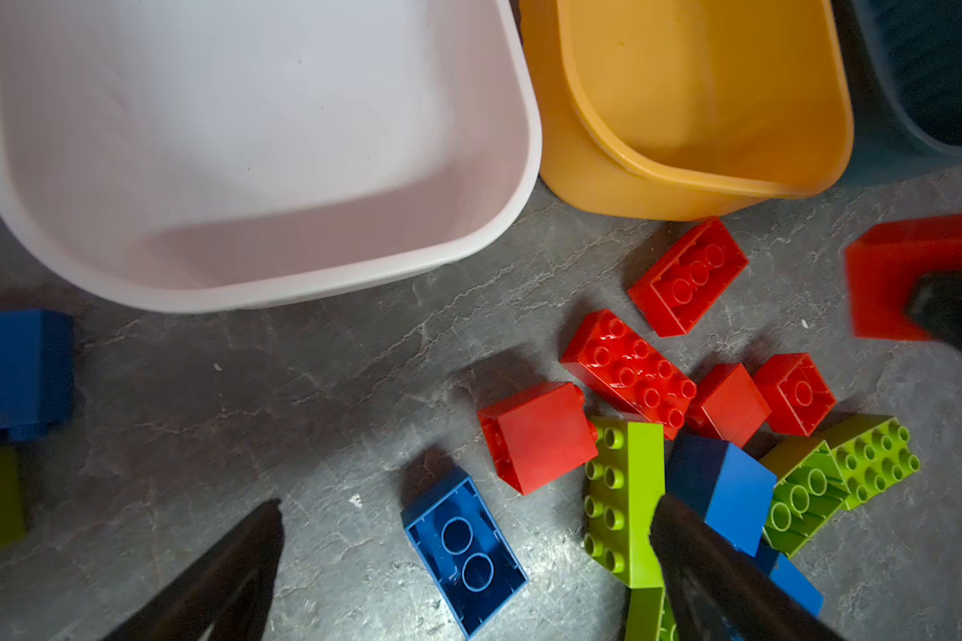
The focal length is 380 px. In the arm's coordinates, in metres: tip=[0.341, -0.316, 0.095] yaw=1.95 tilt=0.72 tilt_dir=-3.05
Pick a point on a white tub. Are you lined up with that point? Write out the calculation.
White tub: at (259, 140)
Spot straight below the gripper: (420, 464)
Error right in the picture ≈ -0.080 m
Error up in the picture ≈ 0.140 m
Picture right, in the arm's axes = (cos(yaw), sin(yaw)) = (cos(1.95), sin(1.95)) = (-0.370, 0.929)
Picture up, in the arm's axes = (-sin(yaw), cos(yaw)) = (-0.929, -0.370)
Move = error right × picture right + error up × picture up = -0.080 × (-0.370, 0.929) + 0.140 × (-0.929, -0.370) = (-0.100, -0.126) m
Goal = tip + move = (0.341, -0.316) + (-0.100, -0.126) = (0.241, -0.442) m
Length of the move = √((-0.100)² + (-0.126)²) = 0.161 m
Lined up (within 0.02 m)? 0.161 ≥ 0.02, so no
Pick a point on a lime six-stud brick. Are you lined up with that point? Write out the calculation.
Lime six-stud brick: at (625, 473)
Spot straight below the gripper: (420, 464)
Error right in the picture ≈ 0.088 m
Error up in the picture ≈ -0.003 m
Picture right, in the arm's axes = (cos(yaw), sin(yaw)) = (cos(1.95), sin(1.95)) = (-0.370, 0.929)
Picture up, in the arm's axes = (-sin(yaw), cos(yaw)) = (-0.929, -0.370)
Move = error right × picture right + error up × picture up = 0.088 × (-0.370, 0.929) + (-0.003) × (-0.929, -0.370) = (-0.030, 0.083) m
Goal = tip + move = (0.341, -0.316) + (-0.030, 0.083) = (0.311, -0.233) m
Length of the move = √((-0.030)² + 0.083²) = 0.088 m
Lined up (within 0.02 m)? 0.088 ≥ 0.02, so no
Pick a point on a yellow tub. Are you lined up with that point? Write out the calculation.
Yellow tub: at (688, 76)
Spot straight below the gripper: (420, 464)
Error right in the picture ≈ 0.176 m
Error up in the picture ≈ 0.226 m
Picture right, in the arm's axes = (cos(yaw), sin(yaw)) = (cos(1.95), sin(1.95)) = (-0.370, 0.929)
Picture up, in the arm's axes = (-sin(yaw), cos(yaw)) = (-0.929, -0.370)
Move = error right × picture right + error up × picture up = 0.176 × (-0.370, 0.929) + 0.226 × (-0.929, -0.370) = (-0.275, 0.080) m
Goal = tip + move = (0.341, -0.316) + (-0.275, 0.080) = (0.066, -0.236) m
Length of the move = √((-0.275)² + 0.080²) = 0.286 m
Lined up (within 0.02 m)? 0.286 ≥ 0.02, so no
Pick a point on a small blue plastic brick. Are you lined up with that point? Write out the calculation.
Small blue plastic brick: at (451, 528)
Spot straight below the gripper: (420, 464)
Error right in the picture ≈ 0.012 m
Error up in the picture ≈ -0.022 m
Picture right, in the arm's axes = (cos(yaw), sin(yaw)) = (cos(1.95), sin(1.95)) = (-0.370, 0.929)
Picture up, in the arm's axes = (-sin(yaw), cos(yaw)) = (-0.929, -0.370)
Move = error right × picture right + error up × picture up = 0.012 × (-0.370, 0.929) + (-0.022) × (-0.929, -0.370) = (0.016, 0.019) m
Goal = tip + move = (0.341, -0.316) + (0.016, 0.019) = (0.357, -0.297) m
Length of the move = √(0.016² + 0.019²) = 0.025 m
Lined up (within 0.02 m)? 0.025 ≥ 0.02, so no
